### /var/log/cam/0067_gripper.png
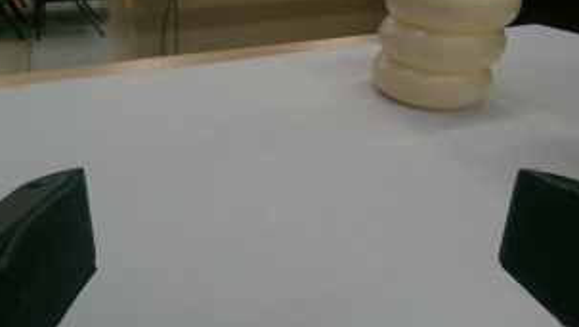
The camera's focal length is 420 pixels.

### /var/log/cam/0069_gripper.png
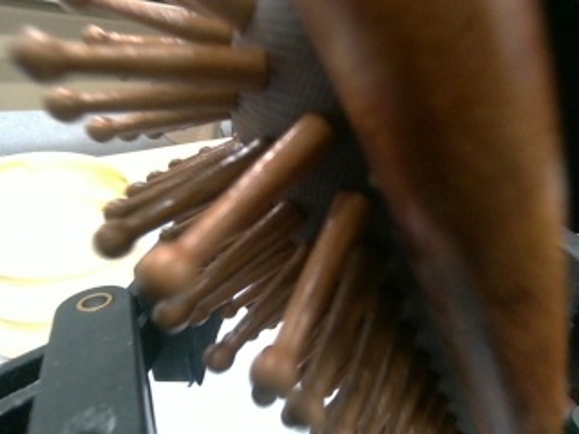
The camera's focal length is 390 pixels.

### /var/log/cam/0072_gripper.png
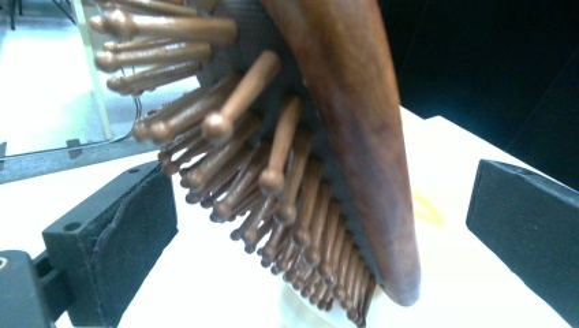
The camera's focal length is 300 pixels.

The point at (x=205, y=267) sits 223 mm from the camera.
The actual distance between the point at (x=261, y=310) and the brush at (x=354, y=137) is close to 195 mm.
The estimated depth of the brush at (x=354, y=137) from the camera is 41 mm.
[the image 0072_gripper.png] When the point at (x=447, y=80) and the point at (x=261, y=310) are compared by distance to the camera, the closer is the point at (x=261, y=310).
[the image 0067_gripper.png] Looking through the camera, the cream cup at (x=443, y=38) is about 338 mm away.
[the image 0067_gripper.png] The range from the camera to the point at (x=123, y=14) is 1595 mm.
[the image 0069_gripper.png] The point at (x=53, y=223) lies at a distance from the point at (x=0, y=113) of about 1528 mm.
